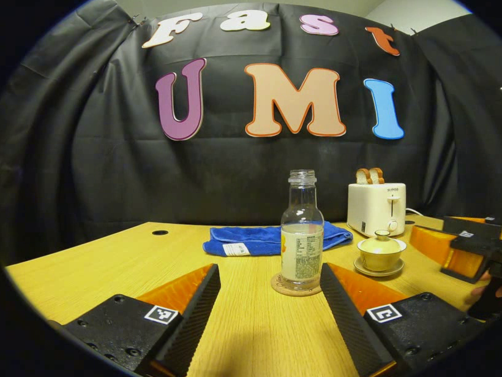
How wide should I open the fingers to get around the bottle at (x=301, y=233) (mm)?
56 millimeters

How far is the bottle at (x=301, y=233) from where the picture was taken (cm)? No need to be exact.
Close to 24 centimeters.

